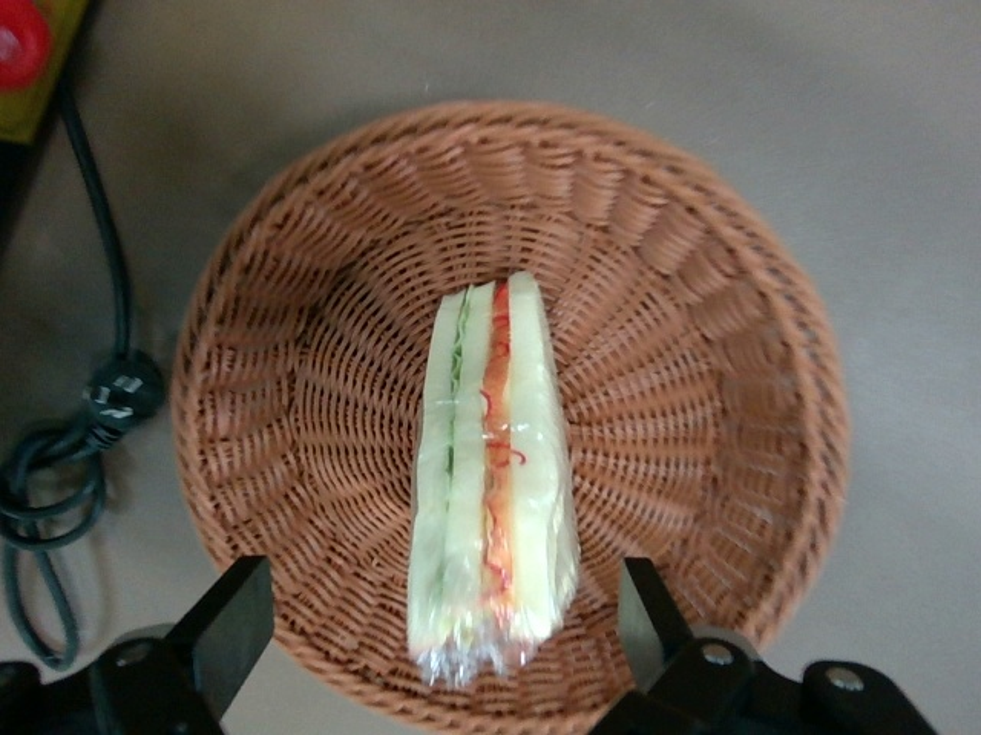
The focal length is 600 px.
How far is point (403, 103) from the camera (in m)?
0.278
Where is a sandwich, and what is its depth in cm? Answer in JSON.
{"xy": [491, 483], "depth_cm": 21.0}
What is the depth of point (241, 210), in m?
0.300
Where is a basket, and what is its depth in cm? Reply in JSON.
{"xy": [307, 307], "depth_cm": 29.2}
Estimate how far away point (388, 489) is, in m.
0.309
